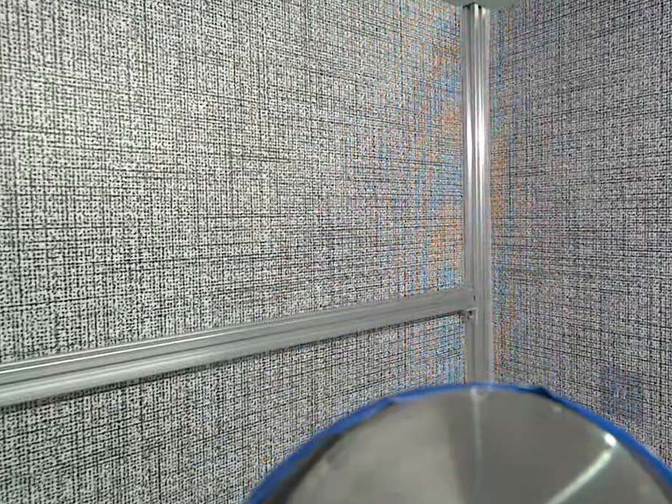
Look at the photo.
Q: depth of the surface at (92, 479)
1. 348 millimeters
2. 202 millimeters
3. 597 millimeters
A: 3. 597 millimeters
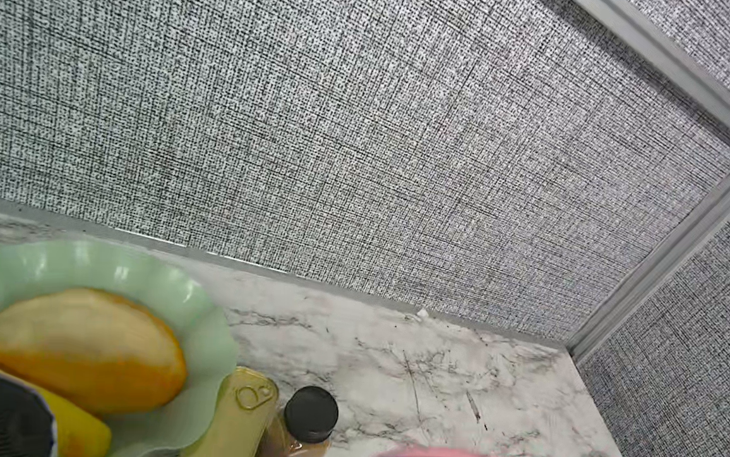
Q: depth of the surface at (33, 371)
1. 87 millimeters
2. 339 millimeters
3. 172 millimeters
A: 2. 339 millimeters
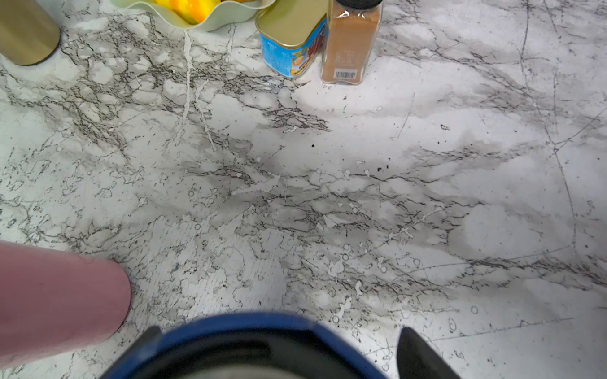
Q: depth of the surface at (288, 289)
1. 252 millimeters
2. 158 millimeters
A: 1. 252 millimeters
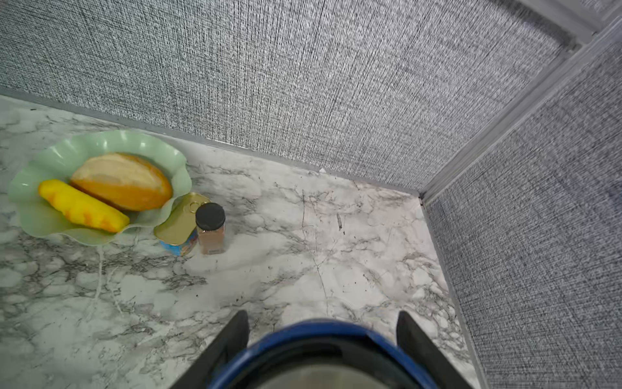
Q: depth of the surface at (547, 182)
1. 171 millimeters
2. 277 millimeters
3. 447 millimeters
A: 3. 447 millimeters
